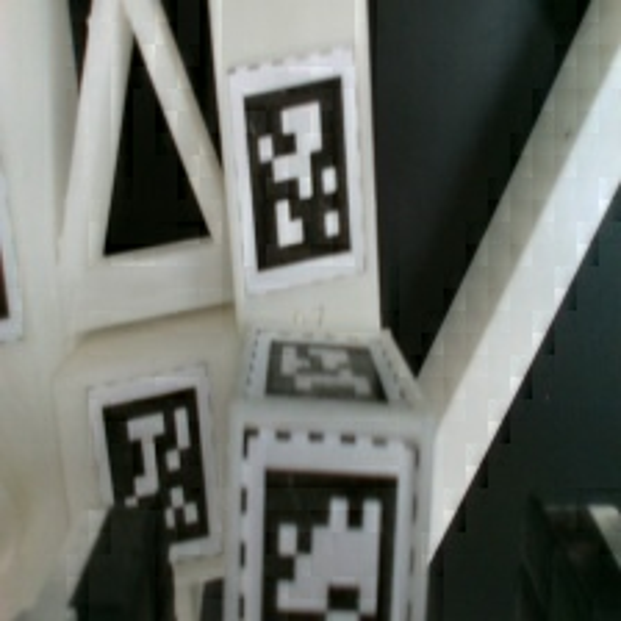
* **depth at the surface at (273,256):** 4 in.
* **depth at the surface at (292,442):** 3 in.
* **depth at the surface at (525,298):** 7 in.
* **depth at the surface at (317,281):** 4 in.
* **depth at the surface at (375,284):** 4 in.
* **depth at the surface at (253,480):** 3 in.
